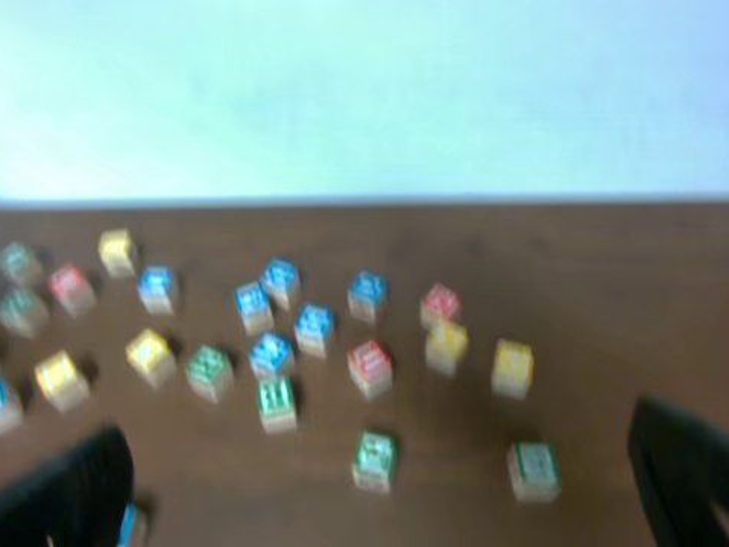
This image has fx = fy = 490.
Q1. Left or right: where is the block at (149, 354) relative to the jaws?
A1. left

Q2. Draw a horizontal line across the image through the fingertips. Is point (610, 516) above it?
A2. no

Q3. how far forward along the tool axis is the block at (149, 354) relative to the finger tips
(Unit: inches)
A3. 12.5 in

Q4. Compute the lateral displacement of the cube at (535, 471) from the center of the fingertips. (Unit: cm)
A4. right by 13.4 cm

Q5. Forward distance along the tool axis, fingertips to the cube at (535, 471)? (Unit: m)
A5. 0.215 m

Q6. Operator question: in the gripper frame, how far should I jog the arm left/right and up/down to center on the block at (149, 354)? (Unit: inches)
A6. left by 8.0 in / down by 7.6 in

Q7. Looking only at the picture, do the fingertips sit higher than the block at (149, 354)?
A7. no

